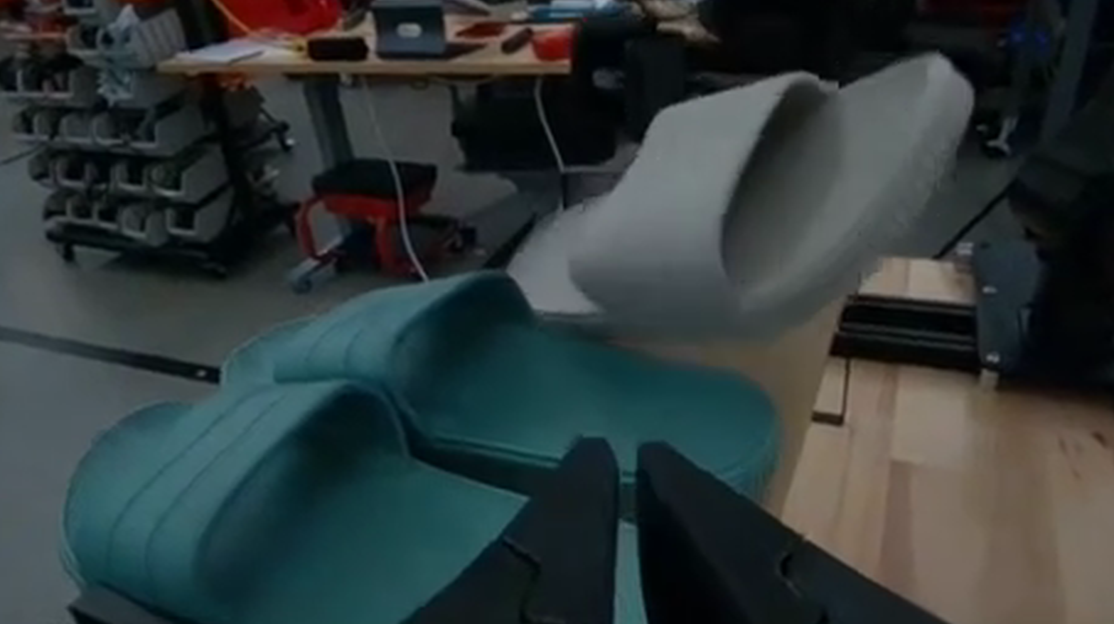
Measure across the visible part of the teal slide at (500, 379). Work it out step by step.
True span ≈ 20.1 cm
Edge pixels: (326, 314), (765, 480)
Span in the image = √((765 - 326)² + (480 - 314)²) = 469 px
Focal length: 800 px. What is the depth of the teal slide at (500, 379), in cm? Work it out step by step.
Depth = focal length × true span / span in the image = 800 × 20.1 / 469 = 34.3 cm
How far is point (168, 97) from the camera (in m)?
2.813
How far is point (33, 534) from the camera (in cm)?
193.3
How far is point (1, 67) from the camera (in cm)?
303.4
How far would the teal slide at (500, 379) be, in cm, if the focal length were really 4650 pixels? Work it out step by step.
Depth = focal length × true span / span in the image = 4650 × 20.1 / 469 = 199.3 cm
